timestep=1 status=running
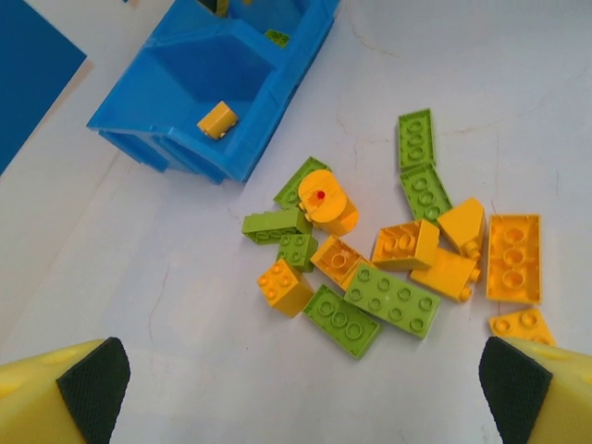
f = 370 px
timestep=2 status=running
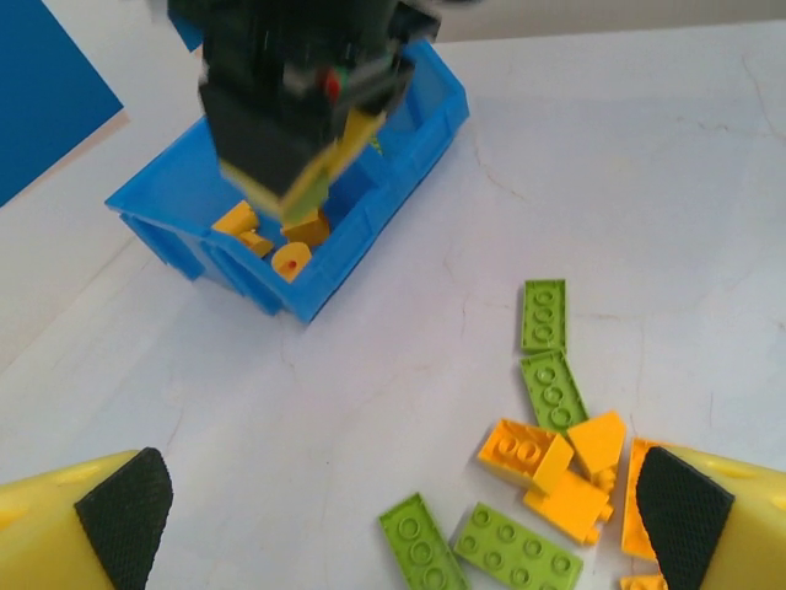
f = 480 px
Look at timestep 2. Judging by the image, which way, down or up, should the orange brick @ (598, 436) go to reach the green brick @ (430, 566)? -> down
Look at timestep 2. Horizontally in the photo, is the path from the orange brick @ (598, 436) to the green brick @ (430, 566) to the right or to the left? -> left
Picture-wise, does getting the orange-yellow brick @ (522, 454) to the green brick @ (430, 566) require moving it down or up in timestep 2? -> down
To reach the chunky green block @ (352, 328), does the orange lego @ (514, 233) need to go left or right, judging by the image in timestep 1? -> left
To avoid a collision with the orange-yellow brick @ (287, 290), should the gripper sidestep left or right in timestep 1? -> right
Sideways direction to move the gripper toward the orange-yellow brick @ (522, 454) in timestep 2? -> right
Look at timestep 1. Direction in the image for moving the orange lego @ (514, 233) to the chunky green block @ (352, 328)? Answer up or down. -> down
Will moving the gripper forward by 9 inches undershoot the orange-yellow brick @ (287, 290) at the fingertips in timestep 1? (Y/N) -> N.
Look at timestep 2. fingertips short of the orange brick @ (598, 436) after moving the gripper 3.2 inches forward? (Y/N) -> Y.
